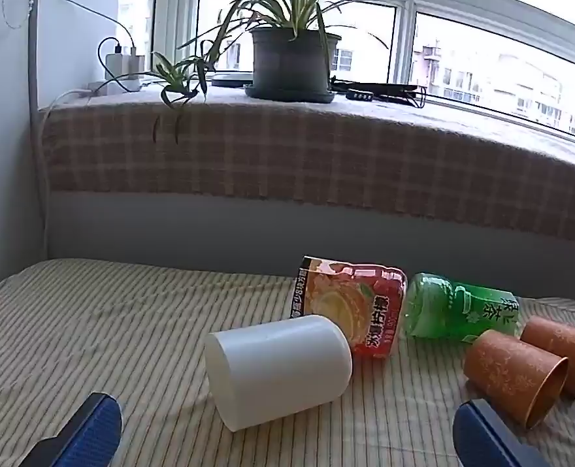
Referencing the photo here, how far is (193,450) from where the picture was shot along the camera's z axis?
0.829 feet

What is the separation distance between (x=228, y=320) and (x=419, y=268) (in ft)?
1.070

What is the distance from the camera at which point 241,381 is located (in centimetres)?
24.5

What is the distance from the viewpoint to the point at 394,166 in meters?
0.538

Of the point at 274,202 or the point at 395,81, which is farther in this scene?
the point at 395,81

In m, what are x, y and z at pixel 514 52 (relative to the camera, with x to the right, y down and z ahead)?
(0.786, -0.663, 1.153)

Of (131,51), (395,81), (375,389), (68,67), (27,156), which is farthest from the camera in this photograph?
(395,81)

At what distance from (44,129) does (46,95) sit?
2.45 inches

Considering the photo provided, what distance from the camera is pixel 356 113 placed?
1.734 feet

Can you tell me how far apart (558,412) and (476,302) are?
0.474 ft

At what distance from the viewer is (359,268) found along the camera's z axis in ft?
1.177

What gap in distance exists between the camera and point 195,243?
23.26 inches

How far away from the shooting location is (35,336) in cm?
34.2

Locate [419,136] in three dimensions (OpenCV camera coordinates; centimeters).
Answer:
(17.8, -13.5, 52.1)

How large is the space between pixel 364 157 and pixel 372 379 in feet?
1.008

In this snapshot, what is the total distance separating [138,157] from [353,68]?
918 mm

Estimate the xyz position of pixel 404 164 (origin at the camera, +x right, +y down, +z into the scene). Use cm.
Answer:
(16.0, -9.7, 53.7)

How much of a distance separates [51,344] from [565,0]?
1.752 meters

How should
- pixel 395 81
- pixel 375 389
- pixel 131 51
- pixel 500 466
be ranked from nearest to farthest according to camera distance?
pixel 500 466 < pixel 375 389 < pixel 131 51 < pixel 395 81

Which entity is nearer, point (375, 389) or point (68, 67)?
point (375, 389)

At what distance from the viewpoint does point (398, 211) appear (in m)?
0.562

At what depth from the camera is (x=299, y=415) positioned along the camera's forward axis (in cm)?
29.3

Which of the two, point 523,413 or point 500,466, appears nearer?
point 500,466
